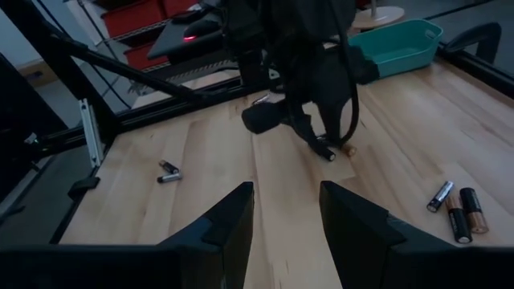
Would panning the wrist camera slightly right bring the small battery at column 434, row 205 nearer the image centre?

Yes.

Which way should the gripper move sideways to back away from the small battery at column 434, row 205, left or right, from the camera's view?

Left.

